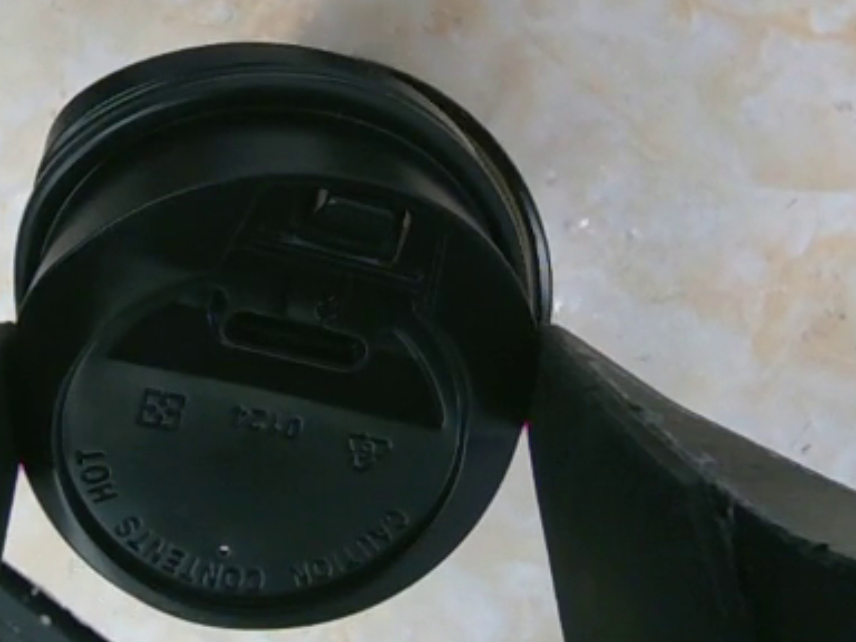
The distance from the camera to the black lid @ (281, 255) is 0.12 meters.
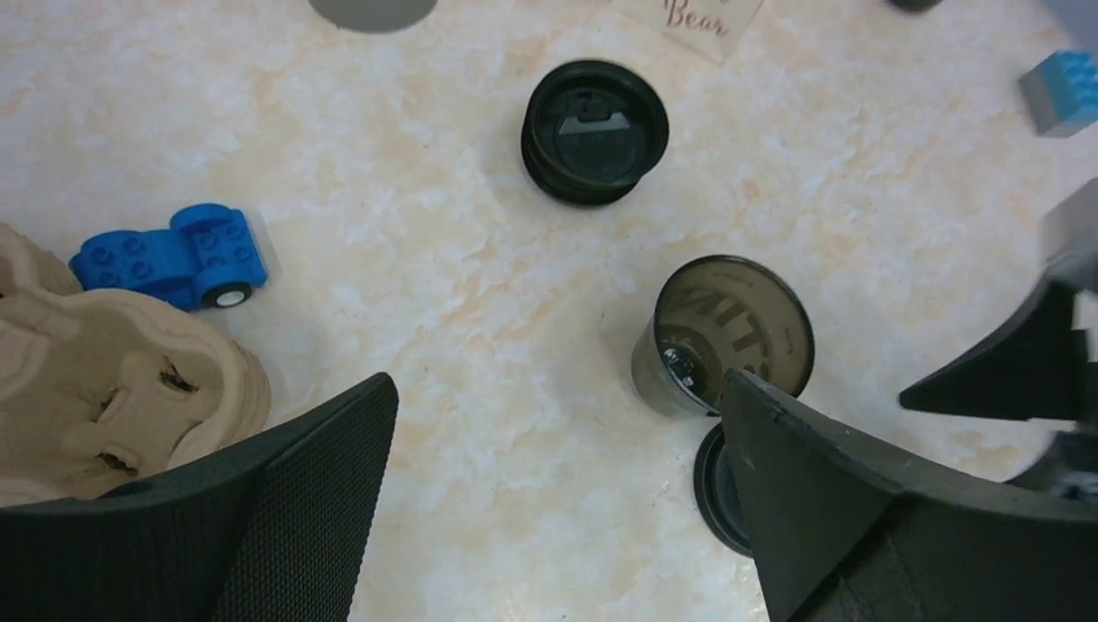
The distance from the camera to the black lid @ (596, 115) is 0.37 meters.
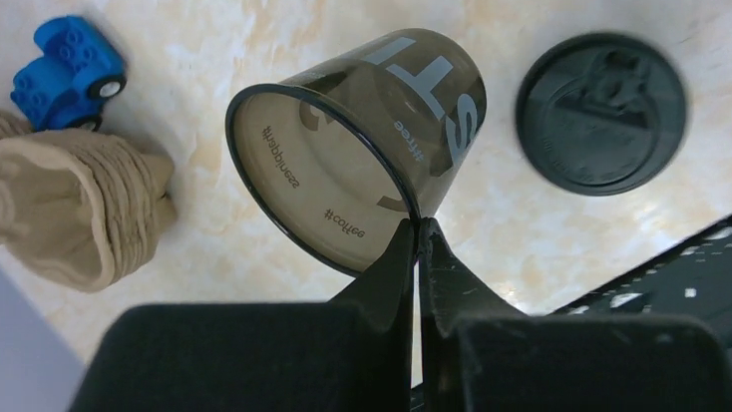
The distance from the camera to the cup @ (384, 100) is 0.14 meters.
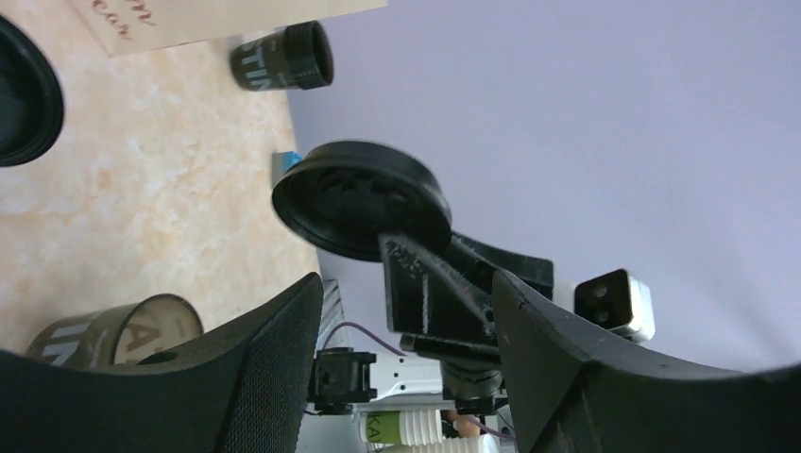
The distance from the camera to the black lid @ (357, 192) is 0.20 meters.
